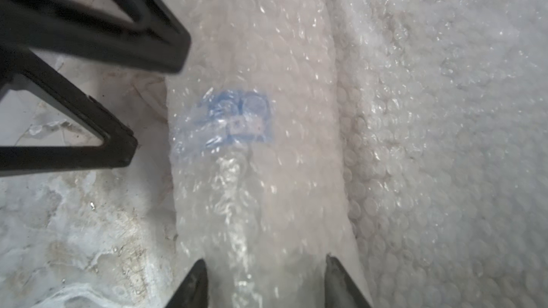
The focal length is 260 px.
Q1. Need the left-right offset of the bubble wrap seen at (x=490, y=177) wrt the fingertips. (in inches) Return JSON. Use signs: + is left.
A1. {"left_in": -5.3}

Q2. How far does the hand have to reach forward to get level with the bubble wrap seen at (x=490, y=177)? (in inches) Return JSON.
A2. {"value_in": 2.5}

